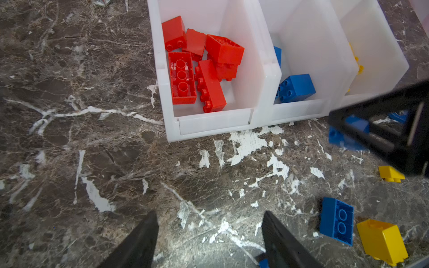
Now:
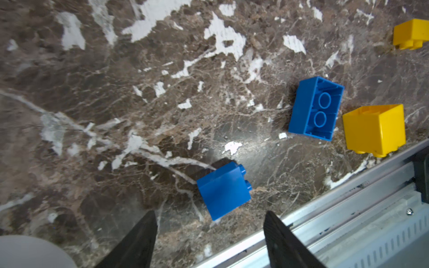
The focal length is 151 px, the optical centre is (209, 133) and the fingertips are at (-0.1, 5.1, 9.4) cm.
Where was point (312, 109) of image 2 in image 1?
[335, 219]
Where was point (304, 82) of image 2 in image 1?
[327, 199]
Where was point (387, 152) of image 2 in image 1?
[397, 262]
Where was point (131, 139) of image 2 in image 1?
[222, 223]
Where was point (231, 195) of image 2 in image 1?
out of view
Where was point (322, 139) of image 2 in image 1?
[345, 243]
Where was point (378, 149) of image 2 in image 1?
[389, 258]
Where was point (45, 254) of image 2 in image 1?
out of view
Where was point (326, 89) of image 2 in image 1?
[342, 207]
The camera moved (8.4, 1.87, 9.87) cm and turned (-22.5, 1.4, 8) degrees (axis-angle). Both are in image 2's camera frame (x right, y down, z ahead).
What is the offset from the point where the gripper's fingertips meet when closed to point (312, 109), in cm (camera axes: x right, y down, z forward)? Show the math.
Match in image 1: (335, 219)
Lens distortion: small, but non-square pixels can throw off triangulation
Depth: about 14.3 cm
Right of the camera: about 9.9 cm
Down from the camera: about -2.2 cm
Offset = (right, down, depth) - fingertips = (9.9, -2.2, 14.3) - (-0.1, 5.1, 9.4) = (10.0, -7.3, 4.9) cm
Would the fingertips close on that exact spot? no
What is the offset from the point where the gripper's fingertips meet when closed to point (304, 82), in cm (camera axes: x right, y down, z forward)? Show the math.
Match in image 1: (327, 199)
Lens distortion: small, but non-square pixels can throw off triangulation
Depth: about 14.0 cm
Right of the camera: about 8.9 cm
Down from the camera: about -4.5 cm
Offset = (right, down, depth) - fingertips = (8.9, -4.5, 14.0) - (-0.1, 5.1, 9.4) = (9.0, -9.6, 4.6) cm
Would the fingertips close on that exact spot? no
